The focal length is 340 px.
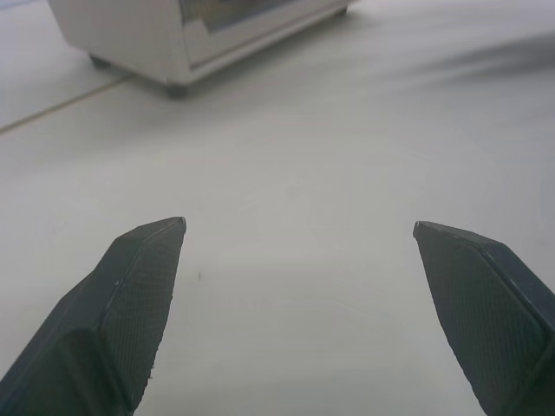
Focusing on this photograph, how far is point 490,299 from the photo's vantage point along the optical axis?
68 millimetres

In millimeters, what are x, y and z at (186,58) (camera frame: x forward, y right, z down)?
(260, -69, -116)

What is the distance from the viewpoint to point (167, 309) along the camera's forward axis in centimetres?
8.8

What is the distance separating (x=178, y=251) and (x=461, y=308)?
74 mm

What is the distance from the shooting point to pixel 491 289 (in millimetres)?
68

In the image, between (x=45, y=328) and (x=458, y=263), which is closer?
(x=45, y=328)

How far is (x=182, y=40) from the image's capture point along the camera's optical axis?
0.249 meters

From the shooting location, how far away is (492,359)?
2.62 inches

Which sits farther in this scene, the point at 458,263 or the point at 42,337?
the point at 458,263

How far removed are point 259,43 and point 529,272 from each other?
303 mm

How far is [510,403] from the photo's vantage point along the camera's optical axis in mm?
63

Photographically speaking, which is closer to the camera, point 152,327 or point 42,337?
point 42,337

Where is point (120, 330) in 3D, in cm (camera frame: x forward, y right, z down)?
(6.2, -2.9, 2.2)

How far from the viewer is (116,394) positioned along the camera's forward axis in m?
0.063

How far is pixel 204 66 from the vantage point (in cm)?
27.5

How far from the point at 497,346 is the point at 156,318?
0.235 ft

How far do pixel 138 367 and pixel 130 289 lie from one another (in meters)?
0.017

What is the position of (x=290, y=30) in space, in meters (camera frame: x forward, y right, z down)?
(0.335, 0.012, -0.177)

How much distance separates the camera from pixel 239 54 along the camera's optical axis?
300 millimetres

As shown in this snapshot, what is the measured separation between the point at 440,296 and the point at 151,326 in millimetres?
71
